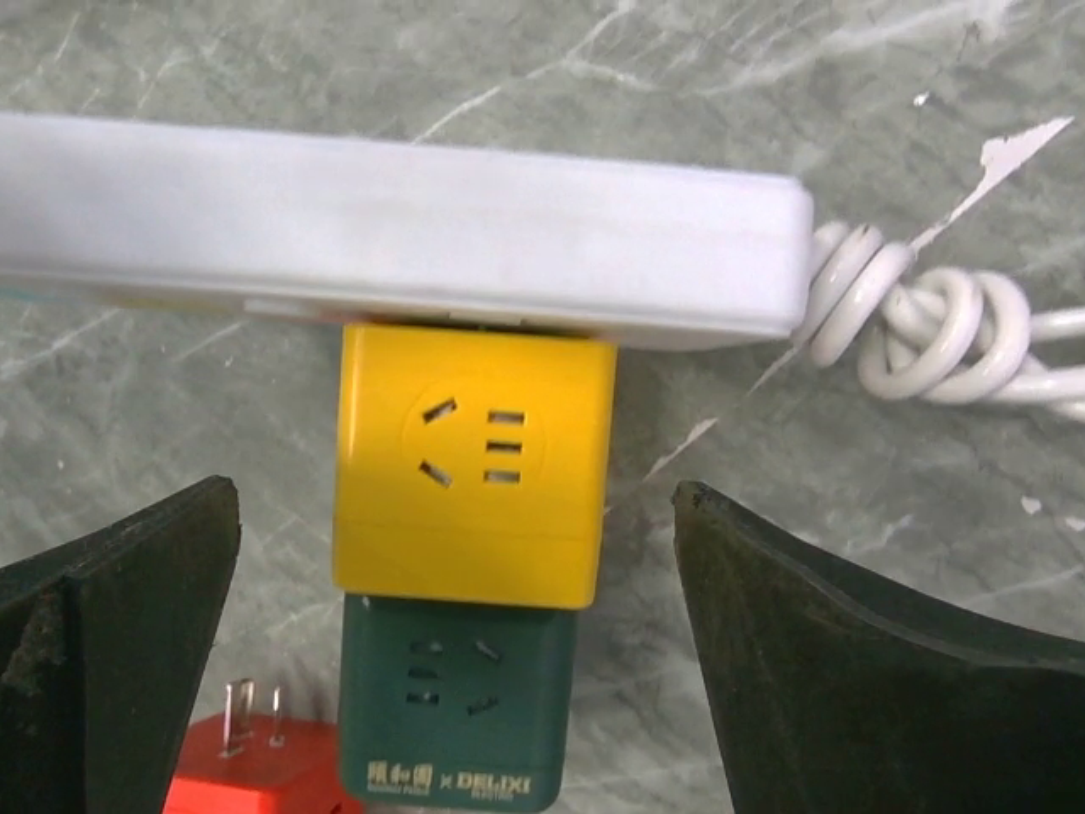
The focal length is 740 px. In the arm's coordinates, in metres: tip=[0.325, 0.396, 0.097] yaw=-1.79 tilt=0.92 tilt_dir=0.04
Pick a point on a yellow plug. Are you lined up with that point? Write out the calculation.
Yellow plug: pixel (475, 407)
Spot straight below the gripper: (457, 494)
Error right in the picture ≈ 0.004 m
Error up in the picture ≈ 0.017 m
Picture right, in the arm's axes = (cos(yaw), sin(yaw)) = (cos(-1.79), sin(-1.79)) = (-0.217, -0.976)
Picture up, in the arm's axes = (-sin(yaw), cos(yaw)) = (0.976, -0.217)
Move = error right × picture right + error up × picture up = 0.004 × (-0.217, -0.976) + 0.017 × (0.976, -0.217) = (0.016, -0.008) m
Target = tip + move = (0.325, 0.396) + (0.016, -0.008) = (0.341, 0.388) m
Length of the move = √(0.016² + (-0.008)²) = 0.018 m
Lined up (within 0.02 m)? 0.018 < 0.02, so yes
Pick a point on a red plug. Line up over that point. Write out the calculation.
Red plug: pixel (255, 758)
Spot straight below the gripper: (457, 494)
Error right in the picture ≈ -0.083 m
Error up in the picture ≈ -0.087 m
Picture right, in the arm's axes = (cos(yaw), sin(yaw)) = (cos(-1.79), sin(-1.79)) = (-0.217, -0.976)
Picture up, in the arm's axes = (-sin(yaw), cos(yaw)) = (0.976, -0.217)
Move = error right × picture right + error up × picture up = -0.083 × (-0.217, -0.976) + (-0.087) × (0.976, -0.217) = (-0.067, 0.100) m
Target = tip + move = (0.325, 0.396) + (-0.067, 0.100) = (0.258, 0.496) m
Length of the move = √((-0.067)² + 0.100²) = 0.120 m
Lined up before moving (within 0.02 m)? 0.120 ≥ 0.02, so no
